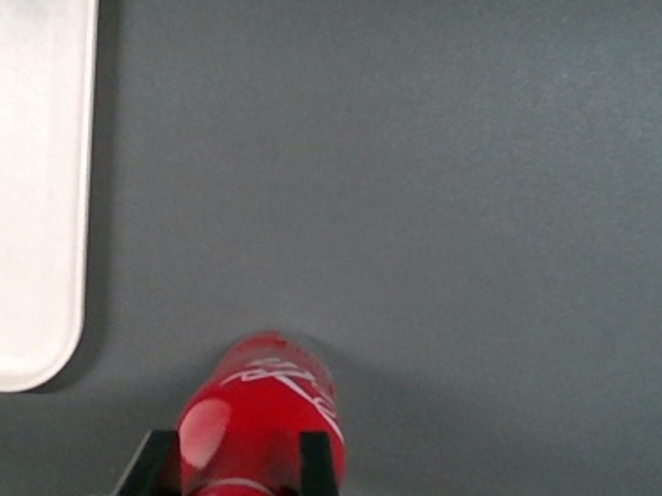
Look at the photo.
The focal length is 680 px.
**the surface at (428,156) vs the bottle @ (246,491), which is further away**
surface at (428,156)

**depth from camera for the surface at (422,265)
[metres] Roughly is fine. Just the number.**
0.31

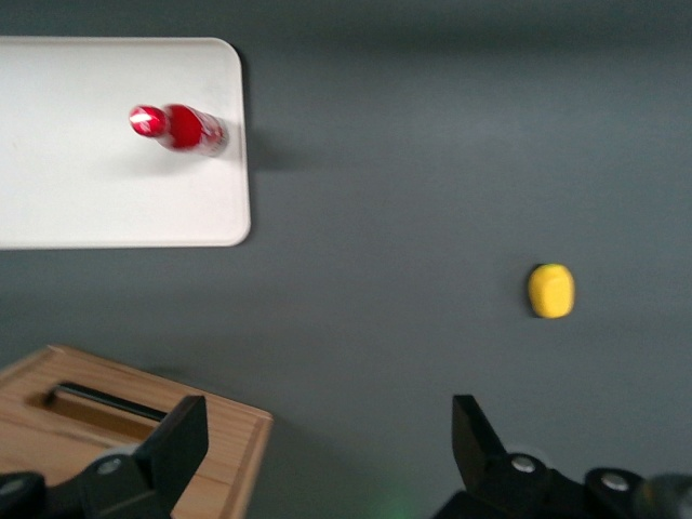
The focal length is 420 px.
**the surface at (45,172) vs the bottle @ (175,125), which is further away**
surface at (45,172)

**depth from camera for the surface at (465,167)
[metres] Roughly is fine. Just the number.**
0.57

